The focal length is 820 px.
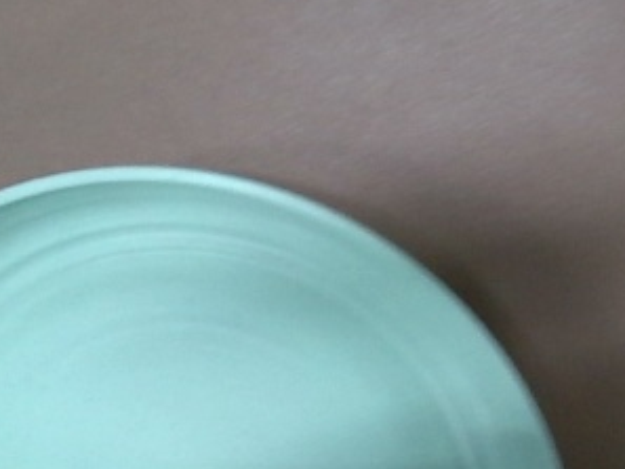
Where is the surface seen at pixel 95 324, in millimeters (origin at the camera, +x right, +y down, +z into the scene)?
(-53, 23, 206)

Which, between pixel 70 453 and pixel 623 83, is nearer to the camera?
pixel 623 83

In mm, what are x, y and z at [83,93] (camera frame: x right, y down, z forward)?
(-55, -33, 207)

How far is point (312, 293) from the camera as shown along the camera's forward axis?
194 mm

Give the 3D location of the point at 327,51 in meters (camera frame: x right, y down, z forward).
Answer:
(0.004, -0.043, 0.199)

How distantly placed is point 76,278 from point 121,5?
66 millimetres

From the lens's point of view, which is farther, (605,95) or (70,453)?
(70,453)

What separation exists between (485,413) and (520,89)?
77 mm

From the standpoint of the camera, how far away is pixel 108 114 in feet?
0.679

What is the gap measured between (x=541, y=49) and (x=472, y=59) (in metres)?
0.016

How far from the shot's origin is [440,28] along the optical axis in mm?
195

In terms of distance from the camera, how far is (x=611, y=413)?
197 millimetres

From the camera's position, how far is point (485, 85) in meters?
0.194

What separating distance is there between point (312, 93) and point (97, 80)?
52 millimetres

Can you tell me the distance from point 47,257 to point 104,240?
0.015m

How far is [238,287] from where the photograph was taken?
0.653 feet

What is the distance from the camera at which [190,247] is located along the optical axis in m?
0.197

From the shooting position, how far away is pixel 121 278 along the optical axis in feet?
0.664

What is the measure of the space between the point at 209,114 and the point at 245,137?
10 millimetres

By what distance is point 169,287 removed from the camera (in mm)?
202
